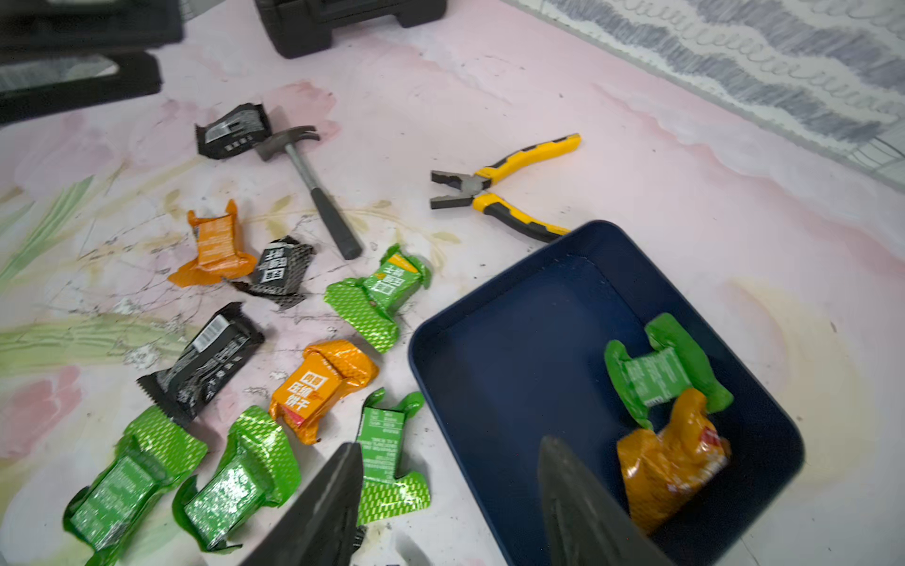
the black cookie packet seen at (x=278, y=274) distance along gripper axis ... 7.1 in
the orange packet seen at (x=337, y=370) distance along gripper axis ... 5.0 in
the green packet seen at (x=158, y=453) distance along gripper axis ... 3.5 in
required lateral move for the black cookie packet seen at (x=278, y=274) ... left
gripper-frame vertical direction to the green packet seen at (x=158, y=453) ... down
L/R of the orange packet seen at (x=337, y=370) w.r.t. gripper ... left
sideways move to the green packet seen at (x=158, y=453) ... left: 8.3 in
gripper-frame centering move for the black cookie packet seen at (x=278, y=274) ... left: 5.8 in / down: 1.2 in
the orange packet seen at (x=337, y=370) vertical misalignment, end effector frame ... down: 3.2 in
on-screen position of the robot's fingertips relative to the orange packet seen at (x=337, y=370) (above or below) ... below
